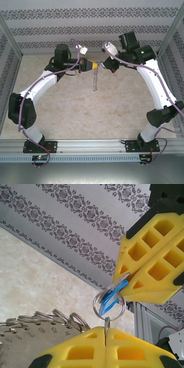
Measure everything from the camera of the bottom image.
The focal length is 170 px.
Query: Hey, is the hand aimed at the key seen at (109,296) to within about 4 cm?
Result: yes
